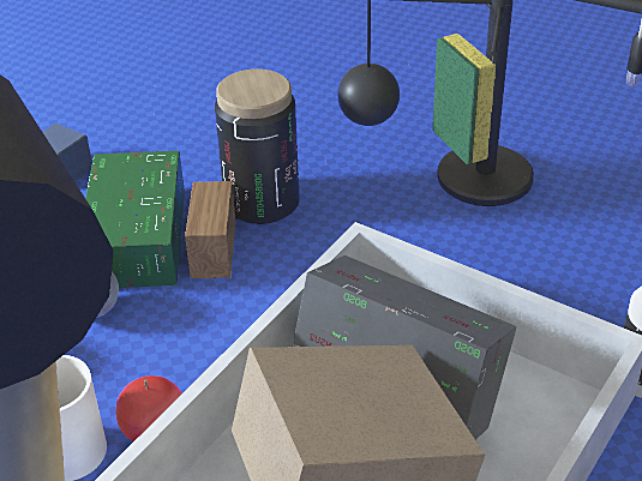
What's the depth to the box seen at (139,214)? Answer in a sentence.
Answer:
In this image, the depth of the box seen at (139,214) is roughly 42.9 inches.
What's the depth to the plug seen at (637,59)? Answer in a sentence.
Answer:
In this image, the depth of the plug seen at (637,59) is roughly 40.6 inches.
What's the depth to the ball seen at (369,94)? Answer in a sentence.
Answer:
In this image, the depth of the ball seen at (369,94) is roughly 43.0 inches.
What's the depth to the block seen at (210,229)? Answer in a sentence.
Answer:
In this image, the depth of the block seen at (210,229) is roughly 41.9 inches.
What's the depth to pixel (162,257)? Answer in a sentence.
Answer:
In this image, the depth of pixel (162,257) is roughly 41.9 inches.
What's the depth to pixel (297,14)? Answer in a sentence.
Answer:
In this image, the depth of pixel (297,14) is roughly 60.4 inches.
